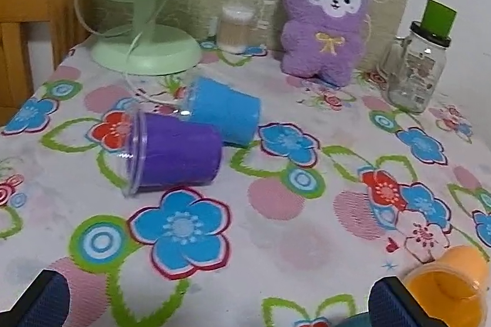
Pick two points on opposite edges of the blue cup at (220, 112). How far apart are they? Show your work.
Real size ~ 7.8 cm
Edge pixels: (187, 98), (257, 128)
Size in pixels = sqrt((257 - 187)**2 + (128 - 98)**2) = 76 px
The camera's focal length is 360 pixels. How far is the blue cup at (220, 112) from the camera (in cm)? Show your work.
Distance from the camera = focal length * real size / size in pixels = 360 * 7.8 / 76 = 36.9 cm
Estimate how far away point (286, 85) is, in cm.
52.4
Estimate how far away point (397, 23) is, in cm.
57.9
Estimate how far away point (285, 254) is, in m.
0.289
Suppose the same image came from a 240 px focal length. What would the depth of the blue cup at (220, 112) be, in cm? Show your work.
Distance from the camera = focal length * real size / size in pixels = 240 * 7.8 / 76 = 24.6 cm
